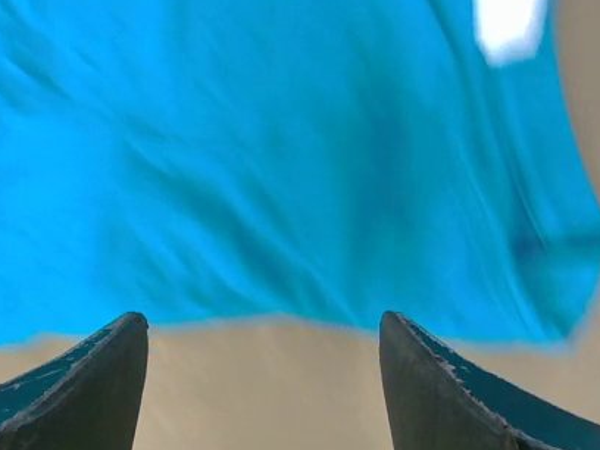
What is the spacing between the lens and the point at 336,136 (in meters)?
0.210

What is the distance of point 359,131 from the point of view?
0.207 m

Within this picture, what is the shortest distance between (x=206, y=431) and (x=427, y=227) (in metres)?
0.140

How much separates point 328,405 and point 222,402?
4.8 centimetres

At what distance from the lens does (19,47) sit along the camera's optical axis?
0.246 m

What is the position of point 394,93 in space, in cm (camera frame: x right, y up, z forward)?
(3.3, 4.6, 20.3)

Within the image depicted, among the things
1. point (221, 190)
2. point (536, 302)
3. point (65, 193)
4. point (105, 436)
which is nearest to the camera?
point (105, 436)

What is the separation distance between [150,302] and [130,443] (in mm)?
121

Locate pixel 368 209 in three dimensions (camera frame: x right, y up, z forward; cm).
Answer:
(2.4, 0.5, 20.6)

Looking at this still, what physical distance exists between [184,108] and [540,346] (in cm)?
16.7

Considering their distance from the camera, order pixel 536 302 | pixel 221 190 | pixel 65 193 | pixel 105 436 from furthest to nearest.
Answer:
pixel 65 193 → pixel 221 190 → pixel 536 302 → pixel 105 436

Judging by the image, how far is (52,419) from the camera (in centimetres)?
8.1

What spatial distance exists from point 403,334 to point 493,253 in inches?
3.38

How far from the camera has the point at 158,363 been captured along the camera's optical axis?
0.260 m

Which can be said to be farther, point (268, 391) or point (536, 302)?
point (268, 391)

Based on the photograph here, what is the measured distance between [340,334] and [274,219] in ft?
0.195

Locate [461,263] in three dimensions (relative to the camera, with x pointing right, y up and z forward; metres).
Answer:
(0.057, -0.014, 0.205)

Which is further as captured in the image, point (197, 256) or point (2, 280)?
point (2, 280)

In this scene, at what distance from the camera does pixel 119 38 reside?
0.233 meters

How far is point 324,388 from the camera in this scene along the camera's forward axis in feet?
0.804

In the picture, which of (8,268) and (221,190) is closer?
(221,190)

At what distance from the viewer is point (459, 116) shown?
20.2 centimetres

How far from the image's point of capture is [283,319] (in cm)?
24.4
